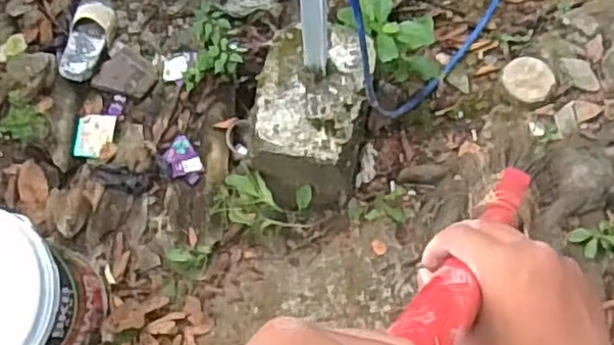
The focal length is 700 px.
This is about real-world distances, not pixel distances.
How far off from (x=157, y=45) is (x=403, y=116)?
62.2 centimetres

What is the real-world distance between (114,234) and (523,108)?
0.934 meters

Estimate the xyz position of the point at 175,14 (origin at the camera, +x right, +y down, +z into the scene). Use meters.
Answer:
(-0.327, -0.393, 1.741)

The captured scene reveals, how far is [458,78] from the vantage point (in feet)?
5.335

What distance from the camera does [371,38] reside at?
56.52 inches

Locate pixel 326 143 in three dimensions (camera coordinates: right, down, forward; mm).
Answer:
(37, -55, 1323)

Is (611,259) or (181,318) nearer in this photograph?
(611,259)

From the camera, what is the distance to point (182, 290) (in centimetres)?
154.1

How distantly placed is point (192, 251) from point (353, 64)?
53.5 centimetres

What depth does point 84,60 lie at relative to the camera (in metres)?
1.656

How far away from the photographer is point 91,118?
164.8cm

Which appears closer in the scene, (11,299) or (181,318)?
(11,299)

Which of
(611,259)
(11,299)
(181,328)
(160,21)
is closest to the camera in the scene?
(11,299)

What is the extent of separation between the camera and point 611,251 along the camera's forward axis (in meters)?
1.367

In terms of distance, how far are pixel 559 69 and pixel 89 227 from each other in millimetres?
1099

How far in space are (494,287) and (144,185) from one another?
127.2cm

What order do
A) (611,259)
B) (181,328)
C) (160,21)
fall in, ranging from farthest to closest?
(160,21), (181,328), (611,259)

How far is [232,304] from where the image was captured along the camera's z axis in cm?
152.5

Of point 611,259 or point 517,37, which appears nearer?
point 611,259

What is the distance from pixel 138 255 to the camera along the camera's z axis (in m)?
1.567

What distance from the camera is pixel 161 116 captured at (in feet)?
5.441

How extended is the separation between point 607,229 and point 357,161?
520mm

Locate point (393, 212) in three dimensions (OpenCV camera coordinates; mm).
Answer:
(188, 88, 1541)
